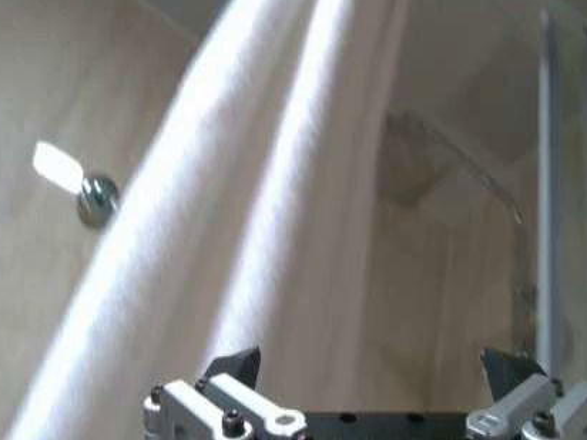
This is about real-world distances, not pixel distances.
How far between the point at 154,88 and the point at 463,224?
3.124ft

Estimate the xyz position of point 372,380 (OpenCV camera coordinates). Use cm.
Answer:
(21.1, 31.2, 120.3)

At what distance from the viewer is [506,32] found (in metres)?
1.077

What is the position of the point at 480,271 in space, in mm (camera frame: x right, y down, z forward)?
(544, 110, 1295)

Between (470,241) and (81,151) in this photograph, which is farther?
(470,241)

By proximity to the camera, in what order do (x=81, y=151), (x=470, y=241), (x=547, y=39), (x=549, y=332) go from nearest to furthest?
(x=549, y=332) → (x=547, y=39) → (x=81, y=151) → (x=470, y=241)

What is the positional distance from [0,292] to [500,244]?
3.916 ft

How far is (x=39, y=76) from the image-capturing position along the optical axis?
3.873 feet

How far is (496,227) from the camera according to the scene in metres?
1.313

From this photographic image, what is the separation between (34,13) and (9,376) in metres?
0.671

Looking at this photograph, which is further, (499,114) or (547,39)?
(499,114)

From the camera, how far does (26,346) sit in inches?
38.77

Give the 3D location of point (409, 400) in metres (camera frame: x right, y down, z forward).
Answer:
(0.315, 0.362, 1.229)

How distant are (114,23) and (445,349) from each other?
3.688 ft

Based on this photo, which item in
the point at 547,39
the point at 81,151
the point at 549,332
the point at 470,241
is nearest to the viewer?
the point at 549,332

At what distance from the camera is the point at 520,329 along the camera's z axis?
106.3 centimetres

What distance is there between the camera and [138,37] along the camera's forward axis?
1.308 meters

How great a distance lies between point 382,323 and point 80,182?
30.82 inches

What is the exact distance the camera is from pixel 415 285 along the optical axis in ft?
4.328

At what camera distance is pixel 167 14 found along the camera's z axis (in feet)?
4.428

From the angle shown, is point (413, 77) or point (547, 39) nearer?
point (547, 39)

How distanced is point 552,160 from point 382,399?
0.774 meters

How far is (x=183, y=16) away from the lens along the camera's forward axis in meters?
1.338
